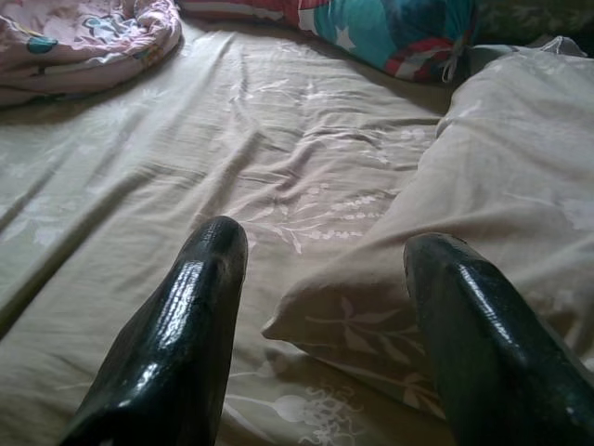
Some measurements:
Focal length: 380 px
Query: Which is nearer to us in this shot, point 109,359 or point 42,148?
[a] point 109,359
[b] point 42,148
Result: a
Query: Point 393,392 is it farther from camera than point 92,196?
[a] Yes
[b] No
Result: b
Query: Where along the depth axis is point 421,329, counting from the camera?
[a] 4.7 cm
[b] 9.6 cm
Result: b
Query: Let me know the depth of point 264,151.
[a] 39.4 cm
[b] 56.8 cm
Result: b
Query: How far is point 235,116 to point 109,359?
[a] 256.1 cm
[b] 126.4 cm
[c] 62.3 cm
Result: c
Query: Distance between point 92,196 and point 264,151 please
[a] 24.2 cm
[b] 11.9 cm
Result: a
